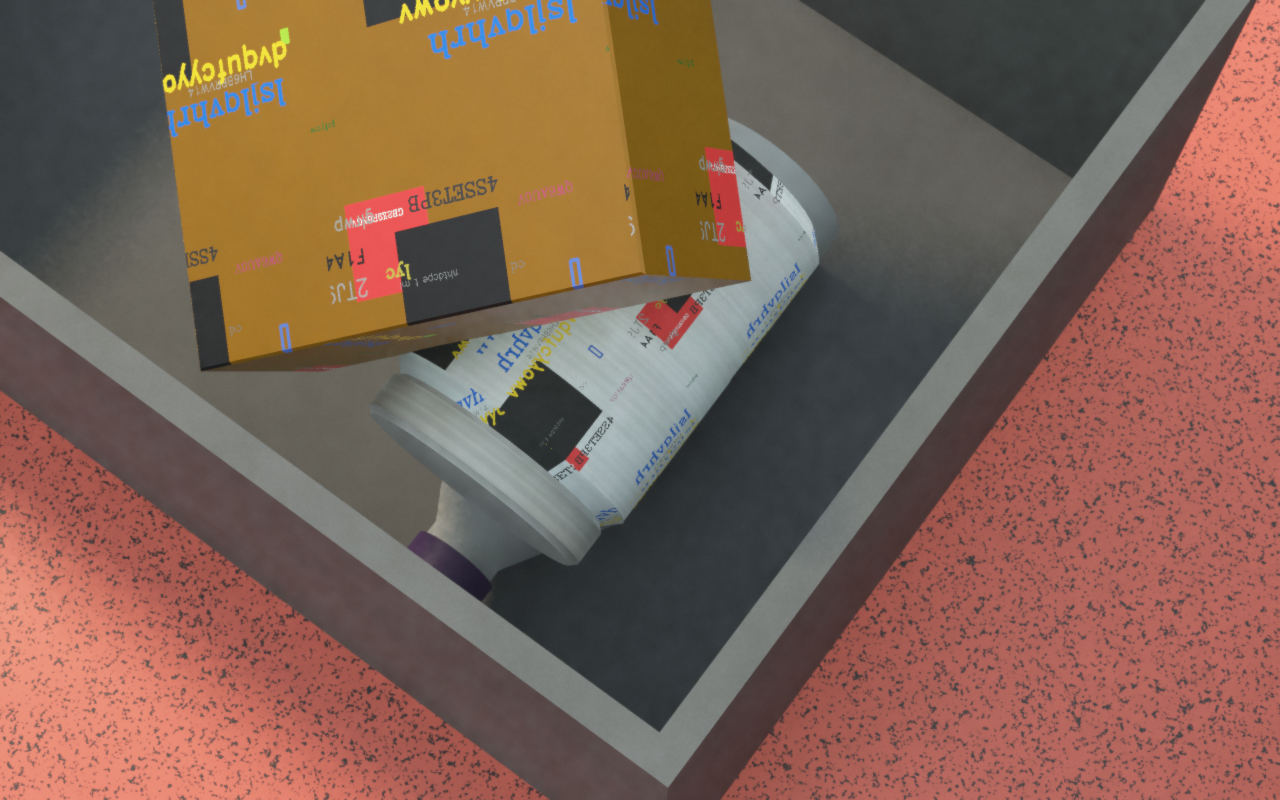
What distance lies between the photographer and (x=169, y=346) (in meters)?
0.866

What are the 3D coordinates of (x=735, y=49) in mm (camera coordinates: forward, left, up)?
(905, -35, 128)

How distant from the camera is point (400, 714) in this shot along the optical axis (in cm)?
82.6

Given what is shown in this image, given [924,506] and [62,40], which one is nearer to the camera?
[924,506]

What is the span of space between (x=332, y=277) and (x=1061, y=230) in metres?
0.205

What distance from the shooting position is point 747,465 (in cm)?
85.2

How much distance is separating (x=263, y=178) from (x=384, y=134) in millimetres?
43

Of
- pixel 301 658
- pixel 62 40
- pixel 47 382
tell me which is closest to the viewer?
pixel 47 382

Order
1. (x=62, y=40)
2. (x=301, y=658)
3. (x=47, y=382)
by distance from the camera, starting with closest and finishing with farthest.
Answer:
(x=47, y=382) < (x=301, y=658) < (x=62, y=40)

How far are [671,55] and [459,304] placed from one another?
8.5 cm

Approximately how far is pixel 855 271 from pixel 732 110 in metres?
0.076

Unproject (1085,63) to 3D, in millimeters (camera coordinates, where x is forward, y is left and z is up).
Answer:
(817, -147, 111)

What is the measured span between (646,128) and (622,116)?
11 millimetres

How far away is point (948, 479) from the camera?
0.831m

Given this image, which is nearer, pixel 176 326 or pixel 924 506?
pixel 924 506

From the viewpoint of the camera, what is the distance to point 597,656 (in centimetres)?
83.0

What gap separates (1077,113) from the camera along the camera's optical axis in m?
0.848

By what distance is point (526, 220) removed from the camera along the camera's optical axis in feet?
2.083

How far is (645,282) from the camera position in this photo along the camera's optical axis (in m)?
0.634

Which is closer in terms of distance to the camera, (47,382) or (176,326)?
(47,382)

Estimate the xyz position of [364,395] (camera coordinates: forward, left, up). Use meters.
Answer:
(0.860, 0.096, 0.002)

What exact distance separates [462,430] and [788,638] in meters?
0.109

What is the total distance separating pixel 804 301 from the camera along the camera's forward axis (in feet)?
2.863
